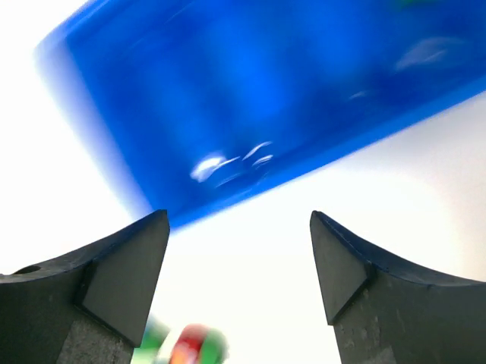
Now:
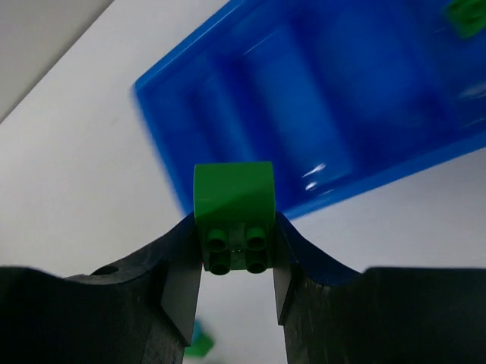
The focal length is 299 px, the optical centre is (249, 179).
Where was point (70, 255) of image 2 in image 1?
out of view
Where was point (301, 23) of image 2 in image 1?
out of view
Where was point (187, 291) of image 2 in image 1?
on the gripper
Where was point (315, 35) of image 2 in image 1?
out of view
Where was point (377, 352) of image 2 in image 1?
on the gripper
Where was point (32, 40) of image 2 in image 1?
out of view
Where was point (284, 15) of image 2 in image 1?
out of view
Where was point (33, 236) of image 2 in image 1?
out of view
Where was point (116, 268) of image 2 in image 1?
on the gripper
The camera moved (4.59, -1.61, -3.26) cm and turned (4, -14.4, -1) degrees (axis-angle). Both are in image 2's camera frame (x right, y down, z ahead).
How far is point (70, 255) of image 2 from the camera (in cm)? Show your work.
Match in image 1: out of view, so can't triangulate
Depth by eye ≈ 56.2 cm
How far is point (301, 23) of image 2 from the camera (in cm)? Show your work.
Match in image 1: out of view, so can't triangulate
Depth by eye ≈ 31.5 cm
